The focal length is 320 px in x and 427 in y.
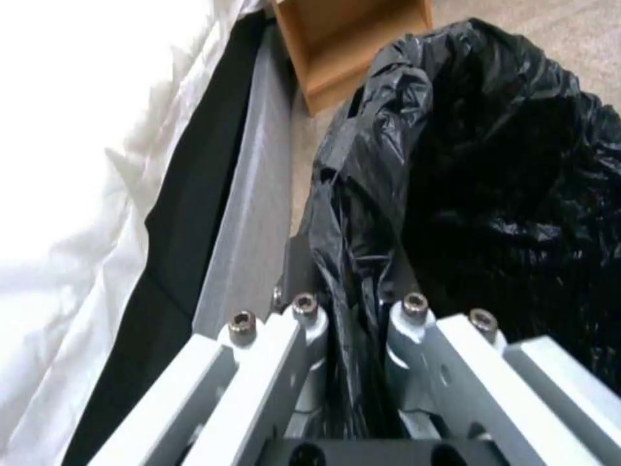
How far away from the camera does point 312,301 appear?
0.314ft

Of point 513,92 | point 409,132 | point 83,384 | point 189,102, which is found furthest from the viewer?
point 189,102

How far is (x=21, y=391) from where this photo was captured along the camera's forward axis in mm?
209

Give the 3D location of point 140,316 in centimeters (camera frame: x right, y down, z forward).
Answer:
(-20.3, 7.7, 37.5)

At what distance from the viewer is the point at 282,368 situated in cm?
7.5

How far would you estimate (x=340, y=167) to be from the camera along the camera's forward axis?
4.67 inches

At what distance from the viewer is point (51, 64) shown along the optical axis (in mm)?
284

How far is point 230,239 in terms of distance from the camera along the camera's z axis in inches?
21.51

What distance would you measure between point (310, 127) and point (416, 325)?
944 mm

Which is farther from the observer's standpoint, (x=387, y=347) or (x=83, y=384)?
(x=83, y=384)

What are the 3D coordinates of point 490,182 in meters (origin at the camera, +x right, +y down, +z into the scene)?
(0.111, -0.022, 0.194)

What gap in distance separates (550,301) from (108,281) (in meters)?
0.34

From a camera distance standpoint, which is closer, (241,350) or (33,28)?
(241,350)

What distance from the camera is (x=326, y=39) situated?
1147 mm

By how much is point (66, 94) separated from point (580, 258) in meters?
0.41

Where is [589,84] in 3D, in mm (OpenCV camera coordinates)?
(570, -223, 641)

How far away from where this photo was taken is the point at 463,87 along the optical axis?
16.6 centimetres

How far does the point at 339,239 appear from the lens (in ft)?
0.36

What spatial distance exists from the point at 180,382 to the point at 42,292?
0.22 meters

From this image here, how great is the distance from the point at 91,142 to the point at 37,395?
0.529 ft

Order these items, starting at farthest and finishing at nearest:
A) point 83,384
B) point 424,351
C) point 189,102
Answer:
point 189,102, point 83,384, point 424,351

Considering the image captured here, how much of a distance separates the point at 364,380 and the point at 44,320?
24.5cm
